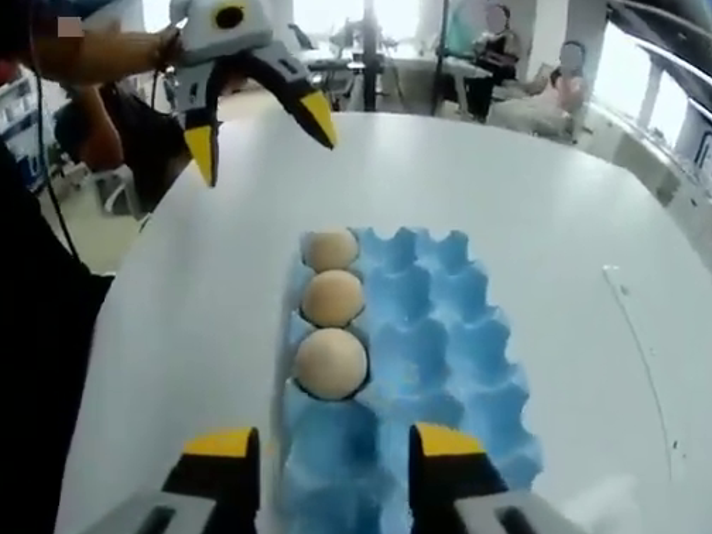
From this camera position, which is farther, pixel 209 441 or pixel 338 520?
pixel 338 520

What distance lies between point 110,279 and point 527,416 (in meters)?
0.41

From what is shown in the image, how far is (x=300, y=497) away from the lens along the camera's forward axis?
113mm

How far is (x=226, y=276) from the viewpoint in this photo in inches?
9.83

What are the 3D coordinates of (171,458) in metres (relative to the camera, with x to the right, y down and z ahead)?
(-0.120, 0.125, 0.137)

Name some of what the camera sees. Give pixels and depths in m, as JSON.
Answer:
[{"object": "blue egg tray", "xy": [444, 365], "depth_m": 0.165}]

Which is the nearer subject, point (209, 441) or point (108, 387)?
point (209, 441)

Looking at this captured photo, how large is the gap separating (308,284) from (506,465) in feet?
0.56

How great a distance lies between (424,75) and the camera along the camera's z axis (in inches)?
70.22

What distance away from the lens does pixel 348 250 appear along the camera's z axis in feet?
0.69

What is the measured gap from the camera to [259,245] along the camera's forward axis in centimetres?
27.9

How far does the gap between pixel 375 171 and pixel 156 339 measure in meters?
0.33

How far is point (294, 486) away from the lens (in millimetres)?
116

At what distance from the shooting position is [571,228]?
1.099 feet

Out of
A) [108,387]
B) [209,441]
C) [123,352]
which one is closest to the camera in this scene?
[209,441]

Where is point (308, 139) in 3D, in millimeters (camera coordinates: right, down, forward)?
(-76, -217, 465)

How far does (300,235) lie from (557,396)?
0.28 metres

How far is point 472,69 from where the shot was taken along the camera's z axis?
156.2 cm
